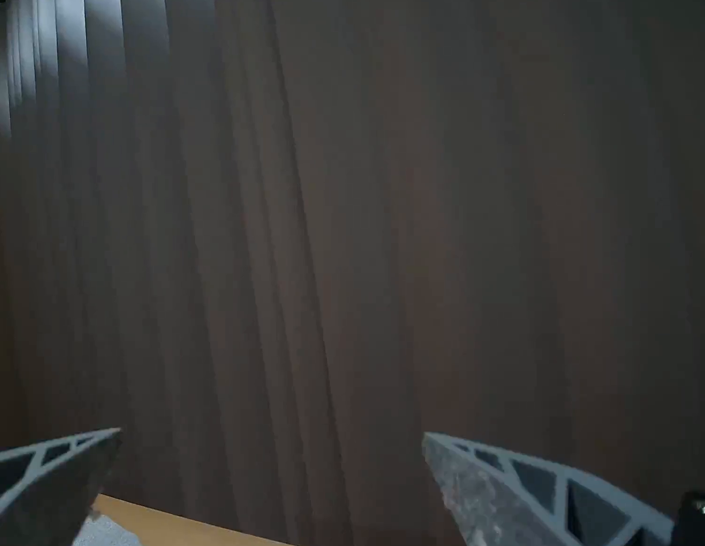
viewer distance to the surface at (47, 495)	0.069 m
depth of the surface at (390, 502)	0.929 m
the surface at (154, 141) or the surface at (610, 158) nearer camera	the surface at (610, 158)
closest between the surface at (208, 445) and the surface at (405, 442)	the surface at (405, 442)
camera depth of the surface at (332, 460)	0.993 m
